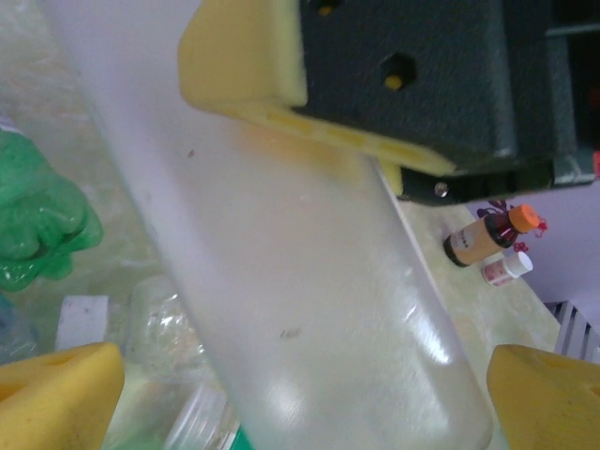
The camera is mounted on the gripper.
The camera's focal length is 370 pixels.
Question: farther from camera: the spot at pixel column 93, row 404 or the spot at pixel column 34, row 194? Answer in a sentence.
Answer: Of the spot at pixel column 93, row 404 and the spot at pixel column 34, row 194, the camera is farther from the spot at pixel column 34, row 194.

Question: Which of the two, the spot at pixel column 516, row 39 or the spot at pixel column 457, row 273, is further from the camera? Answer in a sentence.
Answer: Of the spot at pixel column 516, row 39 and the spot at pixel column 457, row 273, the camera is farther from the spot at pixel column 457, row 273.

Question: The spot at pixel column 47, row 195 vs the spot at pixel column 399, row 71: is the first one nearer the camera? (Y/N)
Answer: N.

Question: Can you tell how far the spot at pixel column 570, row 112 is from the camera? Answer in a sentence.
Answer: From the lens, the spot at pixel column 570, row 112 is about 65 millimeters away.

Question: If I drew a straight line from the spot at pixel column 516, row 39 to the spot at pixel column 93, row 404, how long would it be? Answer in a sentence.
Answer: Measured point to point, the spot at pixel column 516, row 39 and the spot at pixel column 93, row 404 are 113 millimeters apart.

Question: Between the spot at pixel column 457, row 273 and the spot at pixel column 47, row 195, how far is it? Answer in a sentence.
Answer: Taking depth into account, the spot at pixel column 47, row 195 and the spot at pixel column 457, row 273 are 418 millimeters apart.

